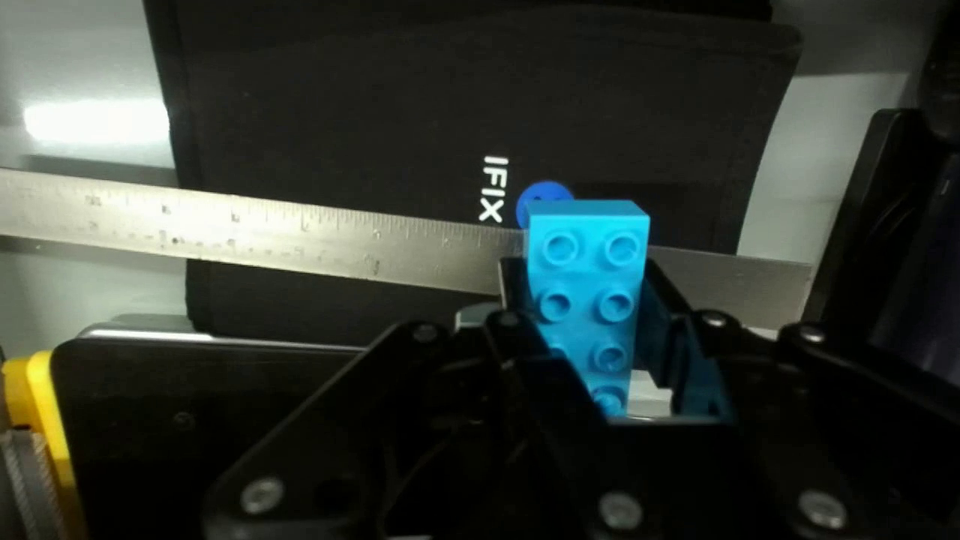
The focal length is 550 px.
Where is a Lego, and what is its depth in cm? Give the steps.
Location: (587, 278)
Edges: (531, 304), (636, 308)
Apparent size = √((636 - 531)² + (308 - 304)²) = 105 px
True size ≈ 2.9 cm
Depth = focal length × true size / apparent size = 550 × 2.9 / 105 = 15.2 cm
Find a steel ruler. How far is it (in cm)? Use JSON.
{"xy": [300, 236], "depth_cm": 19.5}
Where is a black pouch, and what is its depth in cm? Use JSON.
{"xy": [375, 112], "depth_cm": 20.0}
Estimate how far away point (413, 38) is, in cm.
19.1
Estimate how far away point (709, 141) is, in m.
0.200
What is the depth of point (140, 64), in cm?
20.7
